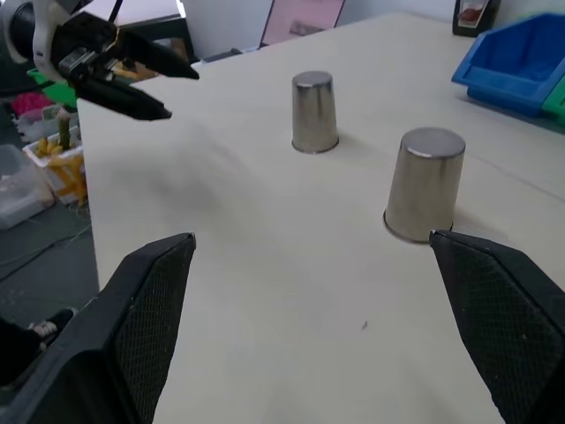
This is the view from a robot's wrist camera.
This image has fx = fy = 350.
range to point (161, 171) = 0.435 metres
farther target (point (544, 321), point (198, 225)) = Point (198, 225)
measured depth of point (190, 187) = 0.401 metres
